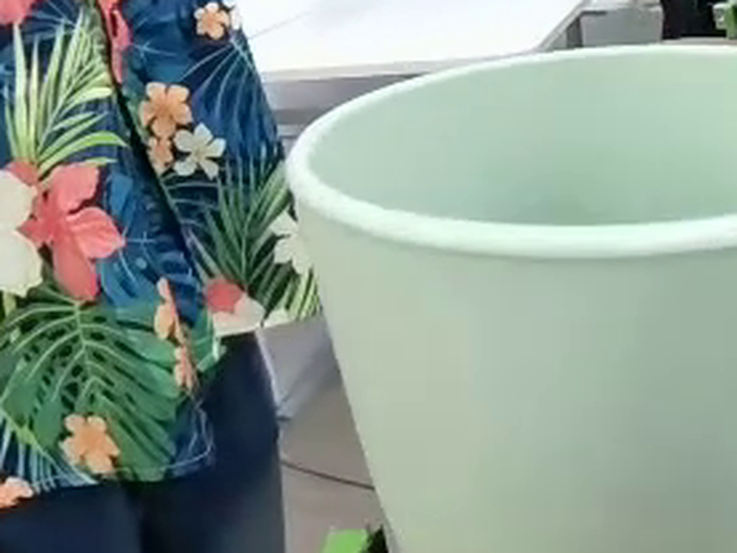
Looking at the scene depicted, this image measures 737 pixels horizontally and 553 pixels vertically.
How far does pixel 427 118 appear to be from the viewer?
12.0cm

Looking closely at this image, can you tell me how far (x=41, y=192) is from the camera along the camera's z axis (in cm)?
38.3

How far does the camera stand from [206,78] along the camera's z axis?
1.650ft

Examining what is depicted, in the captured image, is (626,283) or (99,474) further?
(99,474)

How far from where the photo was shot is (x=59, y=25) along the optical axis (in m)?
0.369

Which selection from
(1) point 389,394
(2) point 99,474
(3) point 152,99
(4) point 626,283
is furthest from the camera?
(3) point 152,99

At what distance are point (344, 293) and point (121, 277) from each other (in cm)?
31.2

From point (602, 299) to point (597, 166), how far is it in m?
0.057

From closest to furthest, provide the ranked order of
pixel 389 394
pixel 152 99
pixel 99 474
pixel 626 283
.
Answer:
pixel 626 283, pixel 389 394, pixel 99 474, pixel 152 99

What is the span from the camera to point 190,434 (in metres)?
0.399

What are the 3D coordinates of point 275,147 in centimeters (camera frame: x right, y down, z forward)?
(-5.3, -7.1, 53.7)

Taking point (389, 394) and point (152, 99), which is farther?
point (152, 99)

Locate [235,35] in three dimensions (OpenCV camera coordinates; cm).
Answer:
(-7.5, -12.8, 50.9)

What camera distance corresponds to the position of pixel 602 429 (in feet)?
0.267

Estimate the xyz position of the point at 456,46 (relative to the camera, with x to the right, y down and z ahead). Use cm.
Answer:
(9.4, -25.7, 105.3)

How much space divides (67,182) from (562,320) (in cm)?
33.6

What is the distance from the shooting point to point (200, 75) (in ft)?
1.641

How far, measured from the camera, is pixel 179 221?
49.7 cm

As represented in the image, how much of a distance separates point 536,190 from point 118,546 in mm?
461

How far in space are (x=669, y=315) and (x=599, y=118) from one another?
2.27 inches

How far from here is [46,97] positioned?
1.224ft

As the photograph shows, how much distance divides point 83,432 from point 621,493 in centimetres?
36.6
